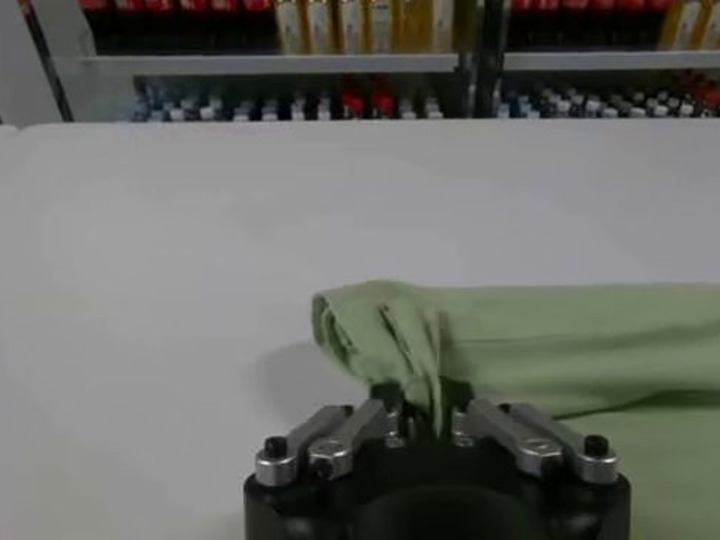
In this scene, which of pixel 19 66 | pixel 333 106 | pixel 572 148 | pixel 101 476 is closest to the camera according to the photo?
pixel 101 476

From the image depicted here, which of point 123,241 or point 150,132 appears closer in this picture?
point 123,241

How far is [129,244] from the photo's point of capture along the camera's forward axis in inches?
14.23

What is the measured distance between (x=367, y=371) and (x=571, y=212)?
24.8 cm

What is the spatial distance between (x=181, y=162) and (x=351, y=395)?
1.054 feet

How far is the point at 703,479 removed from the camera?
0.23 meters

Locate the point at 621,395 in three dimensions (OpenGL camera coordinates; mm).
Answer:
(145, -70, -258)

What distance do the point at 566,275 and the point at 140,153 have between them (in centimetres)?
41.4

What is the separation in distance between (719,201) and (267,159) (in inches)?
16.47

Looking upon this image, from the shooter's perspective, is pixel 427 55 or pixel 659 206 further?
pixel 427 55

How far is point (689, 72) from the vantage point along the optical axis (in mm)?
1441

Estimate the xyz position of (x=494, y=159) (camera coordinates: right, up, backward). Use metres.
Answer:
(0.137, 0.111, -0.482)

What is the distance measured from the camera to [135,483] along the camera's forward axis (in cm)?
21.2

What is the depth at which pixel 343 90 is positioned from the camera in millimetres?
1353

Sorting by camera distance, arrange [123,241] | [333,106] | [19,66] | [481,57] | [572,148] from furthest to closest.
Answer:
[19,66]
[333,106]
[481,57]
[572,148]
[123,241]

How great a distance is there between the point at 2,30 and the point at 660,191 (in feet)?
6.62

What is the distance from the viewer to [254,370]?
0.862 ft

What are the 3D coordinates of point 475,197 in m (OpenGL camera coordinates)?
(0.102, 0.063, -0.418)

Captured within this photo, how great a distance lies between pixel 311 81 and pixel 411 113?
33.5cm

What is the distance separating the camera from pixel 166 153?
0.49 meters

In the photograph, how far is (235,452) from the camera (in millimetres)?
223

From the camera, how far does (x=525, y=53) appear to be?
116.3 cm

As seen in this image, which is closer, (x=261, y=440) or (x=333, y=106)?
(x=261, y=440)
